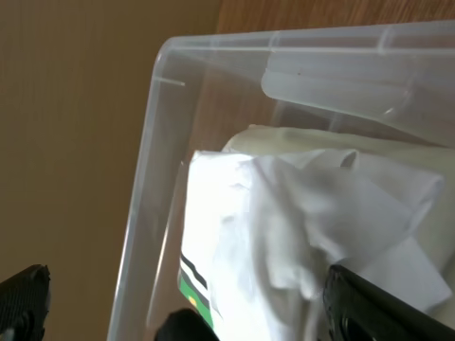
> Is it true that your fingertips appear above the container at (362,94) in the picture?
no
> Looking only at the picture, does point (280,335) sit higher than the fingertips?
no
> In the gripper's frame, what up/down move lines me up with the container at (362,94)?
up: 3.7 centimetres
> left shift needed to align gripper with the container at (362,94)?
no
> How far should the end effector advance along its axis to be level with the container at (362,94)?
9.8 centimetres
